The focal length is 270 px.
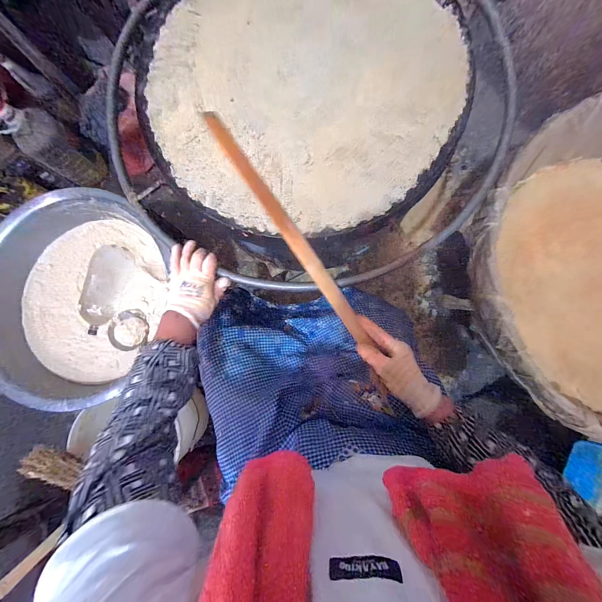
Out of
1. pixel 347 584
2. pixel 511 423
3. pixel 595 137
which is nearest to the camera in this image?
pixel 347 584

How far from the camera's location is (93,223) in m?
0.76

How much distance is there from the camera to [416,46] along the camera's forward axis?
0.50 metres

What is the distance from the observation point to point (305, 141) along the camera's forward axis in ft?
1.61

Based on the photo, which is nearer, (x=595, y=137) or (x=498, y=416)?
(x=595, y=137)

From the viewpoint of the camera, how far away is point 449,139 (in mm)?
481

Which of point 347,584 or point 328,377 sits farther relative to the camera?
point 328,377

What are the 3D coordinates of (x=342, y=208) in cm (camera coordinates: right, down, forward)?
(7.5, -16.5, 47.6)

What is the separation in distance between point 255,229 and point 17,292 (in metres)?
0.76

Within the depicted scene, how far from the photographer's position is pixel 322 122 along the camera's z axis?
0.49 m

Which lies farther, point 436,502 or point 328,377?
point 328,377

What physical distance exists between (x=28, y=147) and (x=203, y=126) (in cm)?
81.5

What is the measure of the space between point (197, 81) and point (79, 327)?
67.7cm

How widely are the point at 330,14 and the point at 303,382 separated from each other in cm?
71.5

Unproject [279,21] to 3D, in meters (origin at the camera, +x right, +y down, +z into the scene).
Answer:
(-0.043, -0.544, 0.519)

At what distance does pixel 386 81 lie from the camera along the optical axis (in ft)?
1.61

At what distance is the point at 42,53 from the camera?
0.80 meters

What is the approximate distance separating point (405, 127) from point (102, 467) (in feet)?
2.14

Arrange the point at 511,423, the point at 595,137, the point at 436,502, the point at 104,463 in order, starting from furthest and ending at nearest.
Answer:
the point at 511,423
the point at 595,137
the point at 104,463
the point at 436,502

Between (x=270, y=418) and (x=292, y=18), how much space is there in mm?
767

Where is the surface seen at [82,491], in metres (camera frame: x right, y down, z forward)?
(-0.209, 0.182, 0.254)

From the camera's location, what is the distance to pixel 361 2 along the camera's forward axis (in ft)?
1.69

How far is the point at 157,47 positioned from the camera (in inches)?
21.03
